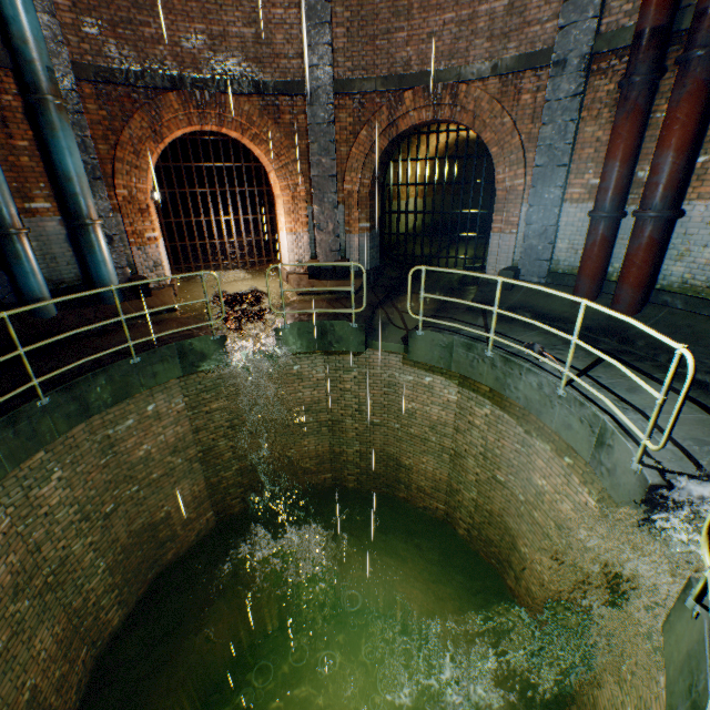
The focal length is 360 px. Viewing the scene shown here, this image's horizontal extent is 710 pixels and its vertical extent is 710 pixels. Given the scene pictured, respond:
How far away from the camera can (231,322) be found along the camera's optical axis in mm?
8352

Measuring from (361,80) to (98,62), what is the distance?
5.58m

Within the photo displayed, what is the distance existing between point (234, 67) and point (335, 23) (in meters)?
2.54

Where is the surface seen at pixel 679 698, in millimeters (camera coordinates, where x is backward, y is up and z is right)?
(-2213, -2140, 2023)

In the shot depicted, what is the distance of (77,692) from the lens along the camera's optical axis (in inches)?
229

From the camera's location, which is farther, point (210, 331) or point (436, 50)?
point (436, 50)

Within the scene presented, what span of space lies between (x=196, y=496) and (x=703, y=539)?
8639 mm

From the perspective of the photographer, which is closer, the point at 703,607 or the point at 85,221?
the point at 703,607

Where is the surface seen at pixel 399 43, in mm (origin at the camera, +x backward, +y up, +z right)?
(-8141, 7136, 1030)

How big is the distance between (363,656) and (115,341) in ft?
39.0

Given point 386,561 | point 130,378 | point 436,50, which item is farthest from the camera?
point 386,561

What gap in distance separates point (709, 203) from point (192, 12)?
1074cm

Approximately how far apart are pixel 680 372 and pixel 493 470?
343 cm

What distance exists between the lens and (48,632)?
535 centimetres

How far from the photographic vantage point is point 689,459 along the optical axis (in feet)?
11.7

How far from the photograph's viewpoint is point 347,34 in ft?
27.1

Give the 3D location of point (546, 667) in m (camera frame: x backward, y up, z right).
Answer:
(-6.24, -5.49, 3.36)

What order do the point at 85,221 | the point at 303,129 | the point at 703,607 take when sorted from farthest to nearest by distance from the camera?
1. the point at 303,129
2. the point at 85,221
3. the point at 703,607

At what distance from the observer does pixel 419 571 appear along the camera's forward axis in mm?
10117

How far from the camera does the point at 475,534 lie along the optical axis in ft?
26.2

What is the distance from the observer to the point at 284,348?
7738 mm

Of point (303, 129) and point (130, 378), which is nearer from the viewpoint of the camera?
point (130, 378)

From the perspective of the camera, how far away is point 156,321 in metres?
7.80
